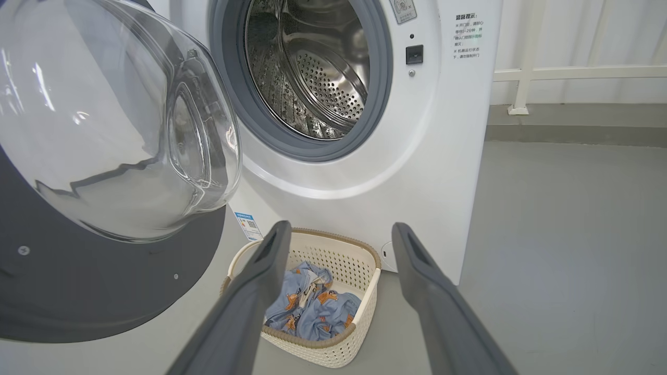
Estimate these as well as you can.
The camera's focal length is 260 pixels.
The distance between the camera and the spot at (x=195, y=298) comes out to 0.631 m.
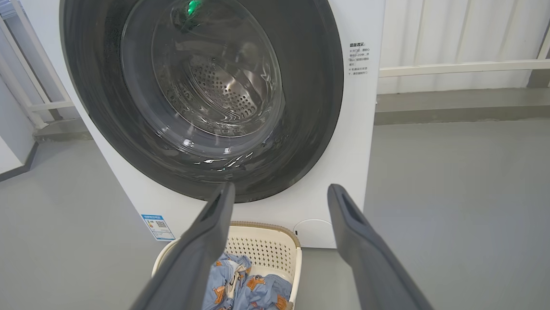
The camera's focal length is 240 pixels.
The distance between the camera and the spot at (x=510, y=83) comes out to 1.180 m.
